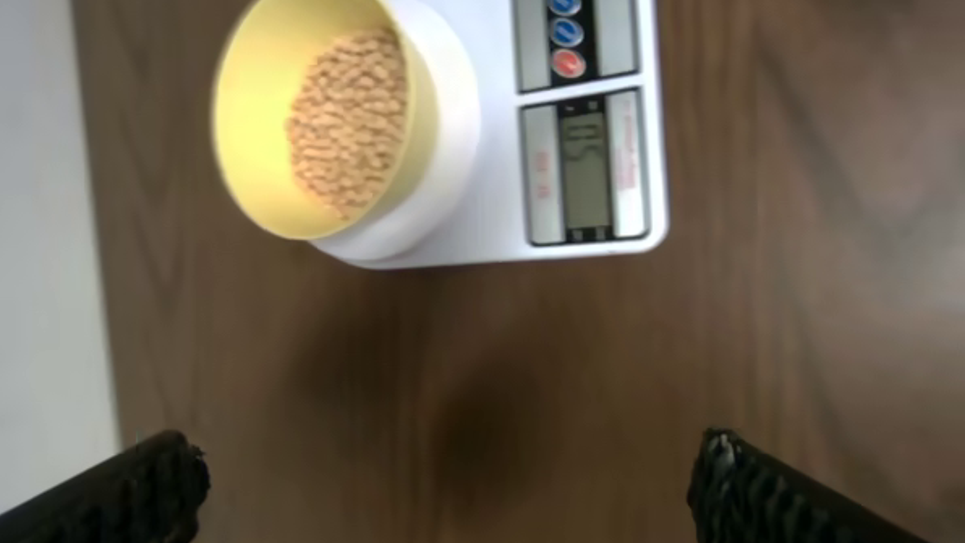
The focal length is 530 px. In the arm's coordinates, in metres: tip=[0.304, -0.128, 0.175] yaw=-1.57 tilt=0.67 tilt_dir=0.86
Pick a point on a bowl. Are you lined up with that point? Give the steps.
Bowl: pixel (272, 166)
Spot straight below the gripper: (641, 338)
Offset right in the image ≈ -0.177 m
Offset up in the image ≈ 0.086 m
Image right, in the arm's axes = (cos(yaw), sin(yaw)) = (cos(-1.57), sin(-1.57)) = (0.001, -1.000)
Image up, in the arm's axes = (-sin(yaw), cos(yaw)) = (1.000, 0.001)
Move = offset right · image right + offset up · image up = -0.177 · (0.001, -1.000) + 0.086 · (1.000, 0.001) = (0.086, 0.177) m
Goal = tip + move = (0.304, -0.128) + (0.086, 0.177) = (0.390, 0.049) m
Length of the move = √(0.086² + 0.177²) = 0.197 m
Lined up (within 0.02 m)? 0.197 ≥ 0.02, so no
